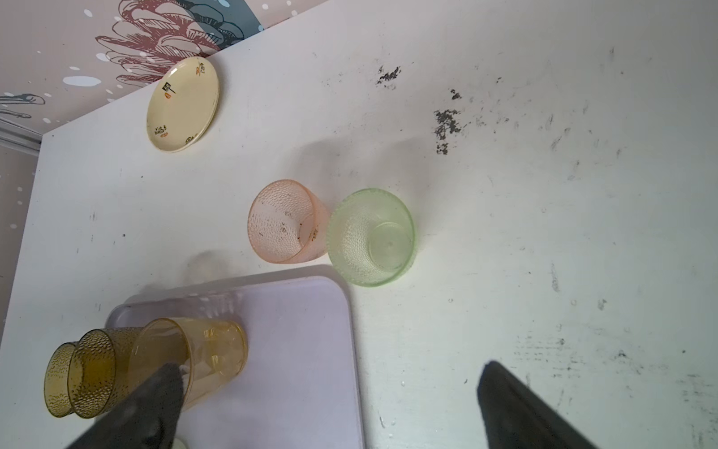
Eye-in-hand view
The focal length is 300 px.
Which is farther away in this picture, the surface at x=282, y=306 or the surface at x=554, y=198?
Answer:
The surface at x=282, y=306
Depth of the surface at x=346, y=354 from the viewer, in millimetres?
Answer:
310 mm
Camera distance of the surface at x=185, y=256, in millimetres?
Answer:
404 mm
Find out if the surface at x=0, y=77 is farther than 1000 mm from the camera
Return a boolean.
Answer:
False
